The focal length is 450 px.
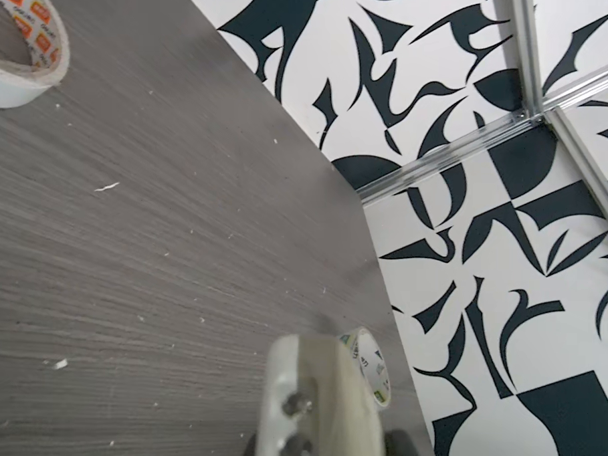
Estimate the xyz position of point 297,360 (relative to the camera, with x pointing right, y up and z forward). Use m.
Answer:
(-0.001, -0.022, 0.081)

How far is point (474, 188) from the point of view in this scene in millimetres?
957

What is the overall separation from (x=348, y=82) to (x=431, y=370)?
0.54m

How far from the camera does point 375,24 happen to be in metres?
0.69

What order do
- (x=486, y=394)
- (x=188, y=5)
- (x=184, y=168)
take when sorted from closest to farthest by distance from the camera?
(x=184, y=168) < (x=188, y=5) < (x=486, y=394)

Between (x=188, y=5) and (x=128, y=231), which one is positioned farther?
(x=188, y=5)

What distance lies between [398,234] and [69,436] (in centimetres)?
85.1

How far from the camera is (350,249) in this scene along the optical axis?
790mm

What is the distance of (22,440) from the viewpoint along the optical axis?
0.21 meters

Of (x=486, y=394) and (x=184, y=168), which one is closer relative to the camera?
(x=184, y=168)

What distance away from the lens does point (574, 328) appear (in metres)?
0.78

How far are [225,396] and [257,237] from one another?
0.18 metres

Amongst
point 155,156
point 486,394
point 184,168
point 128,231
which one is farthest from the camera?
point 486,394

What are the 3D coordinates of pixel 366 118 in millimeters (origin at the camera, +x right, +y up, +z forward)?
(128, 205, 868)

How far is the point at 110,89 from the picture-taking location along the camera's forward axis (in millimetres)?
353

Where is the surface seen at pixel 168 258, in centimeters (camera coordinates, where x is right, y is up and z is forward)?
(-9.9, -2.0, 34.0)

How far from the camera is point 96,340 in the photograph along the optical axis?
0.852 feet

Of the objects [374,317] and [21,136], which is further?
[374,317]

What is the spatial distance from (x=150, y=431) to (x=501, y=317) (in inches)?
29.38

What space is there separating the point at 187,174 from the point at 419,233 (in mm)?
684

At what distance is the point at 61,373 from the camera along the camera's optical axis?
23.4cm

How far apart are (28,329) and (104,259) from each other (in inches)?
2.57

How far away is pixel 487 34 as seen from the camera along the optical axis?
75.6cm
